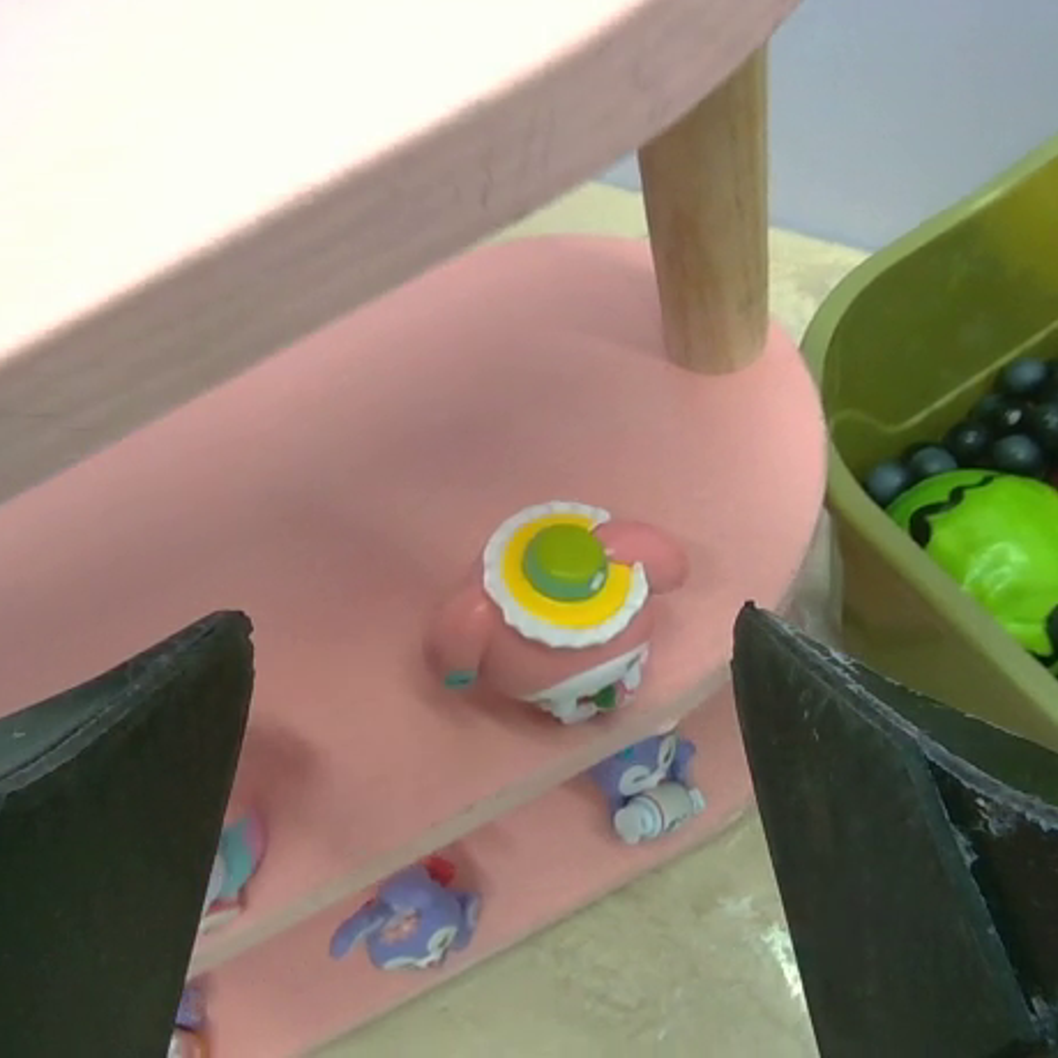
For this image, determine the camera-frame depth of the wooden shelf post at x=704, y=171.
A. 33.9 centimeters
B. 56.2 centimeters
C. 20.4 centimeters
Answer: C
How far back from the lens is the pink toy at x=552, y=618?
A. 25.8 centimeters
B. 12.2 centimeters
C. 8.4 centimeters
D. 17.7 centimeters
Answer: D
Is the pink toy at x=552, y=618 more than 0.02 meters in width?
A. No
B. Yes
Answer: B
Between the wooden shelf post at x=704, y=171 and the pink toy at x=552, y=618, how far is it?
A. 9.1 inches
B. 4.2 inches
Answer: B
